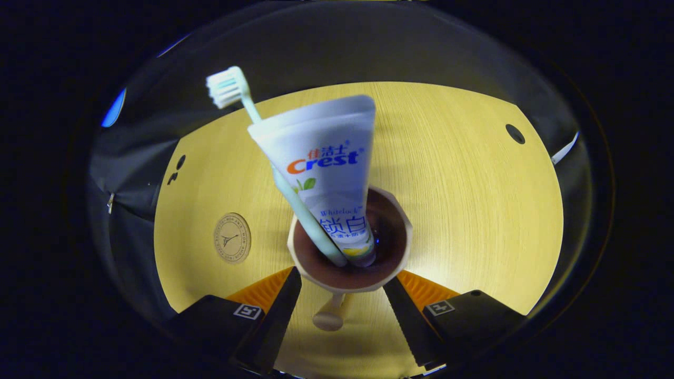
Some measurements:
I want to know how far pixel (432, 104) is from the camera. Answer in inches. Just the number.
8.9
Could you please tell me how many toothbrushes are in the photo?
There is one toothbrush.
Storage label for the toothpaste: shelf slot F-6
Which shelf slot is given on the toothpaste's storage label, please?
Shelf slot F-6.
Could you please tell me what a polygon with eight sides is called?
A polygon with eight sides is called an octagon.
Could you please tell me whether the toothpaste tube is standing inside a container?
Yes, the toothpaste tube is standing in a cup.
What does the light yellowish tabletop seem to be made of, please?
It seems to be made of wood or a wood-look material.
